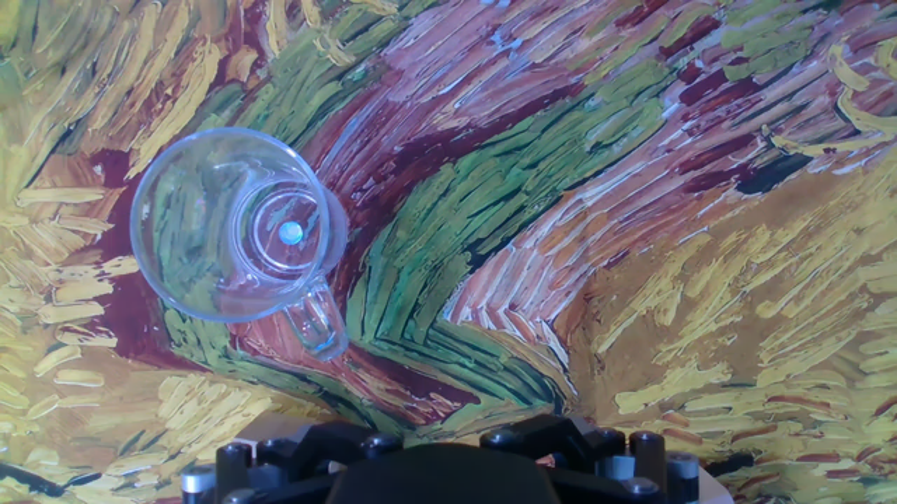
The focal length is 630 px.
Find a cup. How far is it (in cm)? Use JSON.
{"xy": [241, 223], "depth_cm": 41.4}
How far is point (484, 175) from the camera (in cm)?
42.0
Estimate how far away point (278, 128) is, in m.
0.416
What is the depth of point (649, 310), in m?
0.421
